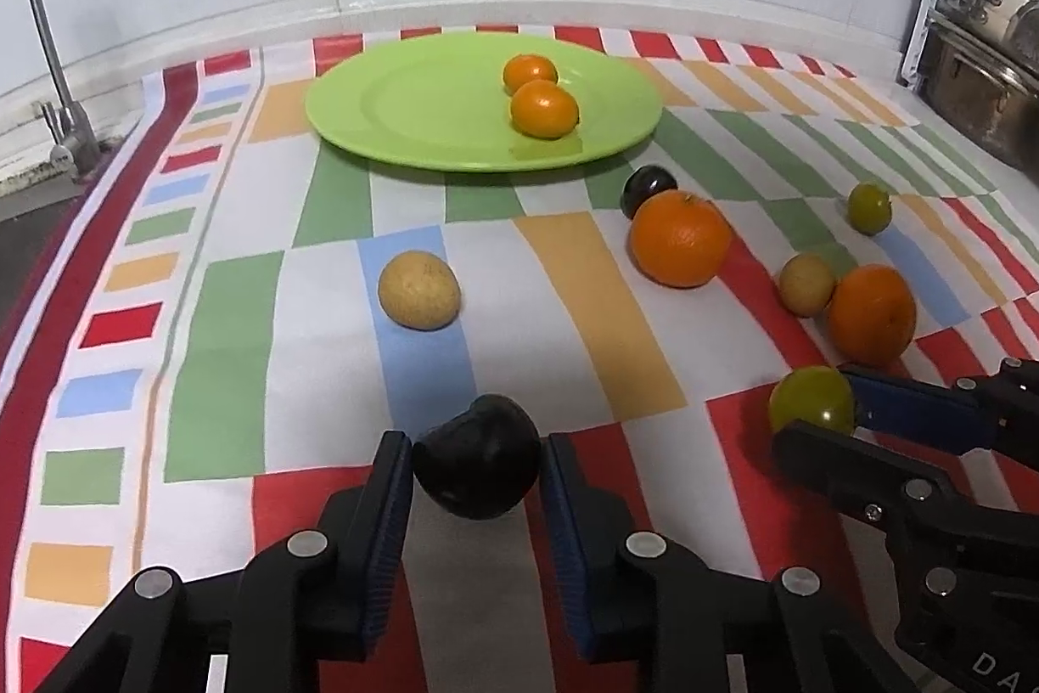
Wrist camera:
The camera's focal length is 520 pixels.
Working right-to-left across the frame, which of the dark fruit near (479, 464) and the tap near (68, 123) gets handled last, the tap or the dark fruit near (479, 464)?
Answer:
The tap.
After a pan to centre the tap that goes twice as far as needed, on which side of centre does the tap end up, right or left?
Answer:
Right.
Would the lens need a shorter focus distance for the dull yellow fruit near (418, 288) than for the tap?
Answer:
Yes.
If the photo is rotated 90 degrees clockwise, which ends up farther left: the dark fruit near (479, 464) or the tap?
Answer:
The dark fruit.
